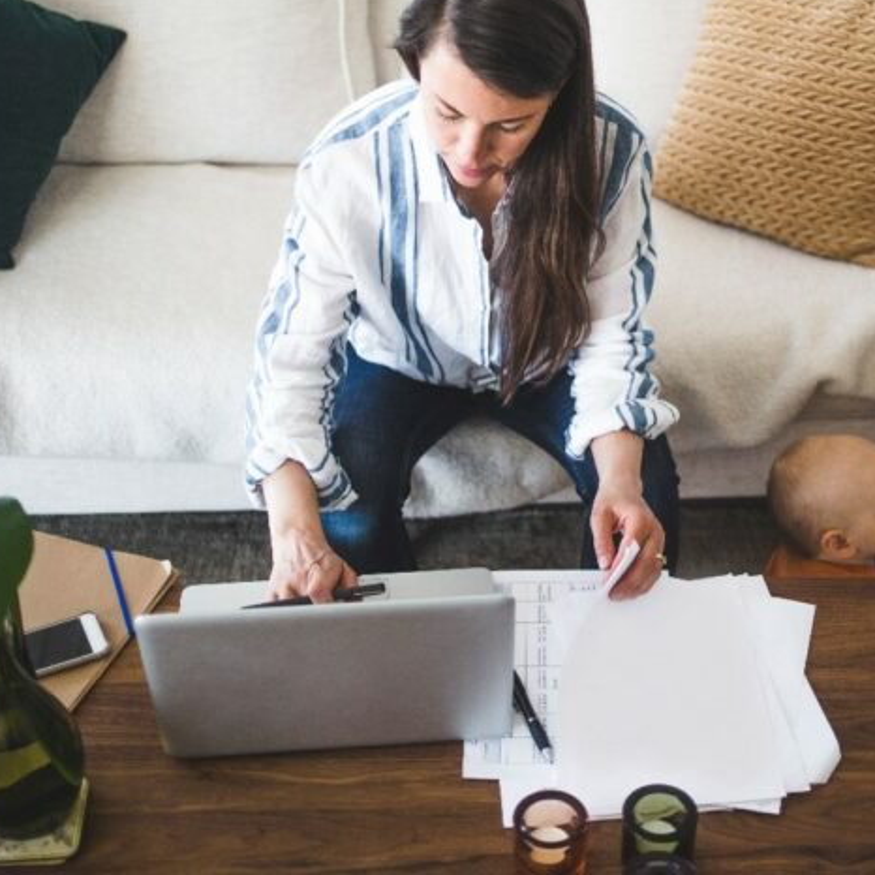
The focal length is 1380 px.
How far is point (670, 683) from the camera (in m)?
1.138
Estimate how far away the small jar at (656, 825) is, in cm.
99.4
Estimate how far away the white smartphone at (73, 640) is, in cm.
119.2
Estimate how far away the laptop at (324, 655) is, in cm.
103.8
